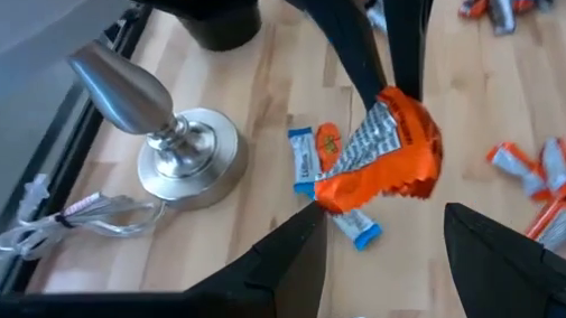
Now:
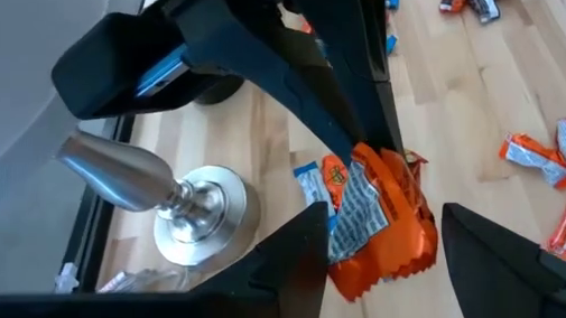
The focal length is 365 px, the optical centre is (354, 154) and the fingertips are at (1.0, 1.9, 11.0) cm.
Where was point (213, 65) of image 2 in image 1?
out of view
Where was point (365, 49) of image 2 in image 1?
[421, 5]
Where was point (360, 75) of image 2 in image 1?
[412, 29]
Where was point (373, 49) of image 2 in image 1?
[424, 8]
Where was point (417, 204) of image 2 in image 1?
[433, 137]
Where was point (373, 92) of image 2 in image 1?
[416, 44]
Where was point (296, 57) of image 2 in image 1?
out of view
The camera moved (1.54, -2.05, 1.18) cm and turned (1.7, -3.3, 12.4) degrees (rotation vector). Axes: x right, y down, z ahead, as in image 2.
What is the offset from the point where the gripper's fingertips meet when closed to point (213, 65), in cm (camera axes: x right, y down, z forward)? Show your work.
In image 1: out of view, so can't triangulate
Depth by eye ≈ 12.7 cm
Right of the camera = (x − centre x) × depth ÷ focal length = (213 − 354) × 12.7 ÷ 365 = -4.9 cm
Down from the camera = (y − centre y) × depth ÷ focal length = (65 − 154) × 12.7 ÷ 365 = -3.1 cm
Offset = (right, down, depth) − fingertips = (-4.9, -3.1, 12.7) − (1.0, 1.9, 11.0) = (-5.9, -5.0, 1.7) cm
Between the fingers? no
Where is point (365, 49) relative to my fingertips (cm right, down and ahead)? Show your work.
In image 1: (421, 5)
Lens distortion: small
Without the rotation = (421, 5) rotated by (-1.7, 3.3, -12.4) degrees = (409, 3)
Parallax in y = 3 − 49 = -46 px
Pixels from centre = 3 − 154 = -151 px
Depth = (focal length × move down − pixels from centre × move ahead) ÷ parallax = (365 × (-2.05) − (-151) × 1.18) ÷ (-46) = (-748.25 − (-178.18)) ÷ (-46) = -570.07 ÷ (-46) = 12.4 cm
Right of the camera = (x − centre x) × depth ÷ focal length = (365 − 354) × 12.4 ÷ 365 = 0.4 cm
Down from the camera = (y − centre y) × depth ÷ focal length = (49 − 154) × 12.4 ÷ 365 = -3.6 cm
Offset = (right, down, depth) − fingertips = (0.4, -3.6, 12.4) − (1.0, 1.9, 11.0) = (-0.6, -5.5, 1.4) cm
Between the fingers? no
